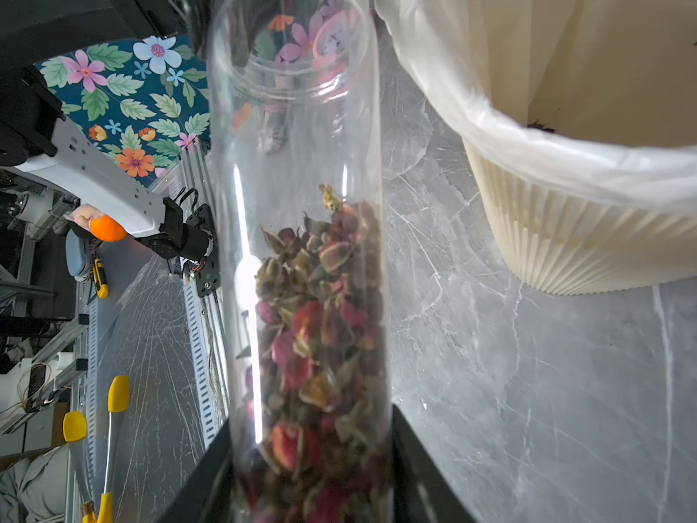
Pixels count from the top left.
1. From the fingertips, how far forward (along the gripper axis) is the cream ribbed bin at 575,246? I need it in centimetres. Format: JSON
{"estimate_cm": 7.6}
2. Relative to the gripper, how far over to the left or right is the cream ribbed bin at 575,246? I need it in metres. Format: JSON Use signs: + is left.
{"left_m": -0.139}
